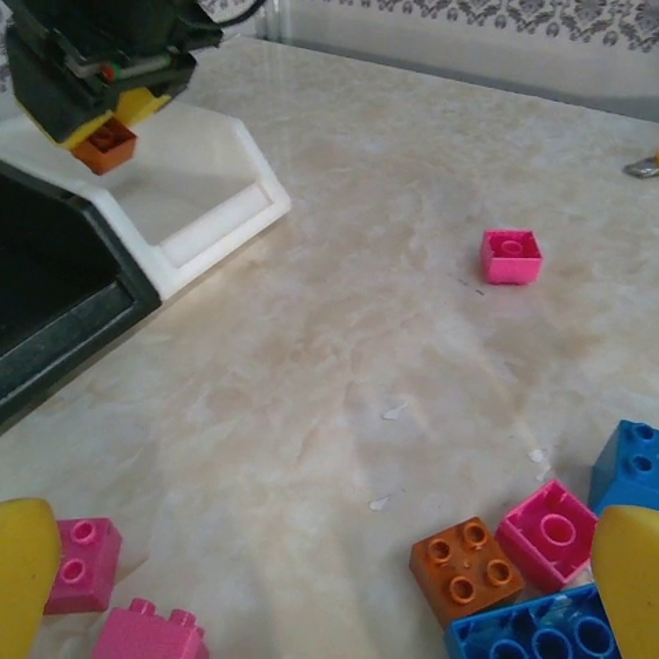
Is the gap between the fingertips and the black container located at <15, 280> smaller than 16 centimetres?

no

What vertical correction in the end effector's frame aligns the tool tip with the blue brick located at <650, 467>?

6.8 centimetres down

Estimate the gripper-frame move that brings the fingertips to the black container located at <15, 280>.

21.1 centimetres left; 5.7 centimetres down; 27.6 centimetres forward

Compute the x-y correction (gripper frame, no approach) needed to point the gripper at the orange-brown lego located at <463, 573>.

5.4 centimetres right; 10.1 centimetres down

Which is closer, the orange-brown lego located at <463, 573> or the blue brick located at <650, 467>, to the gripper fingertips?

the orange-brown lego

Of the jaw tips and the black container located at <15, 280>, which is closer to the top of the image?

the black container located at <15, 280>

